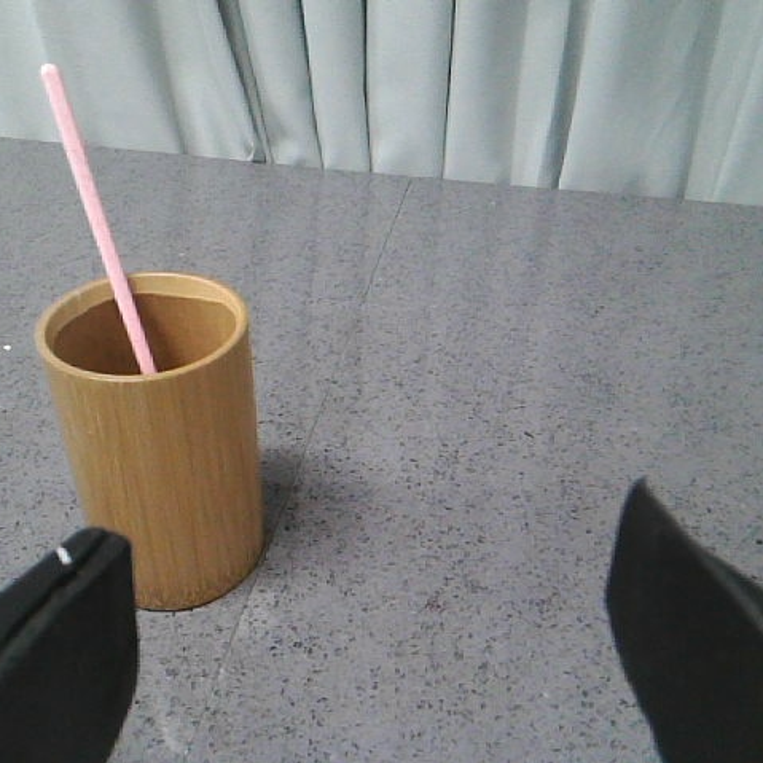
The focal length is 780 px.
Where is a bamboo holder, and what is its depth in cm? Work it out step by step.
Position in the image: (160, 445)
Opposite edges: (70, 464), (255, 412)
Size in the image = sqrt((255 - 70)^2 + (464 - 412)^2) = 192 px
True size ≈ 7.7 cm
Distance from the camera = focal length * true size / size in the image = 780 * 7.7 / 192 = 31.3 cm
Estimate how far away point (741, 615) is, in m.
0.083
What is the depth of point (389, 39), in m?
0.696
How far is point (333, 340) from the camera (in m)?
0.536
